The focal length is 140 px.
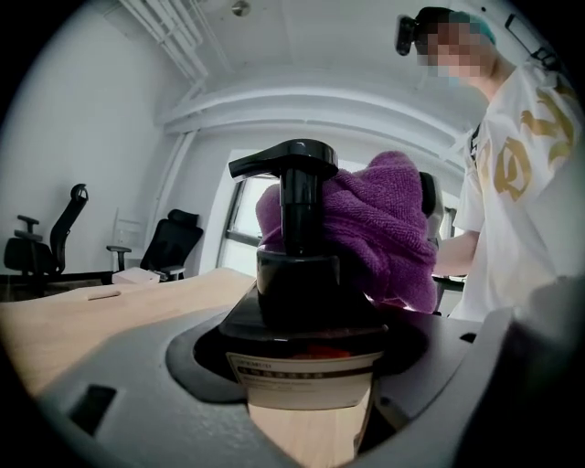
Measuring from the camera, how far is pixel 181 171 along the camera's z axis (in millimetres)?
1324

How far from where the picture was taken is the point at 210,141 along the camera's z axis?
1.31 metres

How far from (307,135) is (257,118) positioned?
0.48 m

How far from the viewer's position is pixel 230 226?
1.49 meters

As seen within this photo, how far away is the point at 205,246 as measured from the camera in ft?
4.03

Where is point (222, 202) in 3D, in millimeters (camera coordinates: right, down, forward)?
(-793, -335, 1342)

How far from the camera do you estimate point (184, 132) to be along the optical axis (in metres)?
1.15

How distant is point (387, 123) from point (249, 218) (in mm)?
1562

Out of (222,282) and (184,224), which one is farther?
(184,224)

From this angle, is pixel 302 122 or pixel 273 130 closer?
pixel 302 122

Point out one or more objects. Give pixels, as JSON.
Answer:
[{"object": "soap dispenser", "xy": [302, 303]}, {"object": "cloth", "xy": [384, 229]}]

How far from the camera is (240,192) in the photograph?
150.8cm

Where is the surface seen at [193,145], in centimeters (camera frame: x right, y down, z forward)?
(-132.5, -112.6, 133.7)

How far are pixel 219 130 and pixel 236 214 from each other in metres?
1.02

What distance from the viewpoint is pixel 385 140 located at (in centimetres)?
94.1

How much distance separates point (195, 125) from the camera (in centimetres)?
105.7

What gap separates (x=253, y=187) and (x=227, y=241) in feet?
2.30

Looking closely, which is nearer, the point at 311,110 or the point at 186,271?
the point at 311,110
